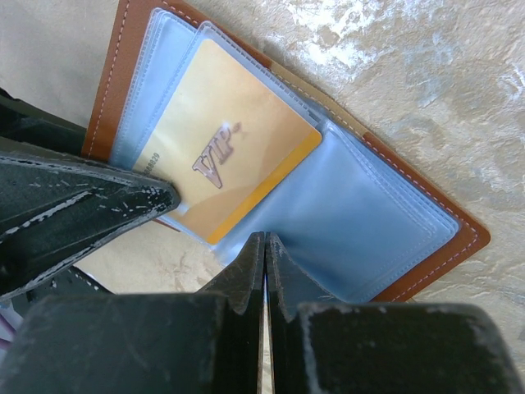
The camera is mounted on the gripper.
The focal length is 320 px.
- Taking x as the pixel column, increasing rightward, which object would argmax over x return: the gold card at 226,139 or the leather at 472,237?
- the leather
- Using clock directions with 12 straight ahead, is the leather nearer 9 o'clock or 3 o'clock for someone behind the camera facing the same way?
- 3 o'clock
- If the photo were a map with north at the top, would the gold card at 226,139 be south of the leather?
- no
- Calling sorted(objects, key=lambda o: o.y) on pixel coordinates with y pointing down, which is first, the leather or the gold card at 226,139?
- the gold card
